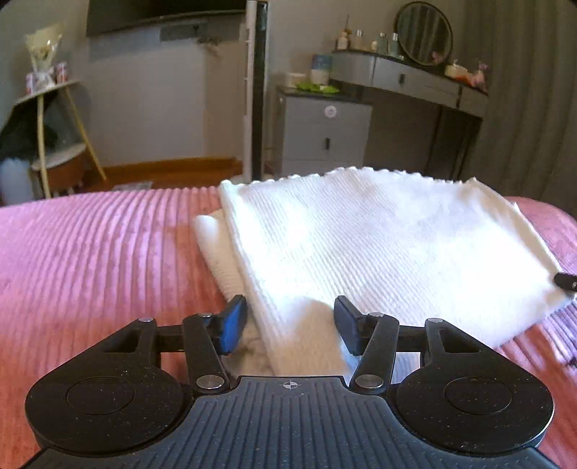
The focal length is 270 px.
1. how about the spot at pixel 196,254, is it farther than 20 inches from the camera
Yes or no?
no
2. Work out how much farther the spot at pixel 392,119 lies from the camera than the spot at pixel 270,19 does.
The front-to-back separation from the spot at pixel 270,19 back to the spot at pixel 392,119 is 17.4 inches.
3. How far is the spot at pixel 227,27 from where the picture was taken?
In camera coordinates, the spot at pixel 227,27 has a depth of 44.6 inches.
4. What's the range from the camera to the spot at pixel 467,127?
The spot at pixel 467,127 lies at roughly 51.3 inches from the camera.
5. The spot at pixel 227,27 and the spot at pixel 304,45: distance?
The estimated distance from the spot at pixel 304,45 to the spot at pixel 227,27 is 17.6 inches.
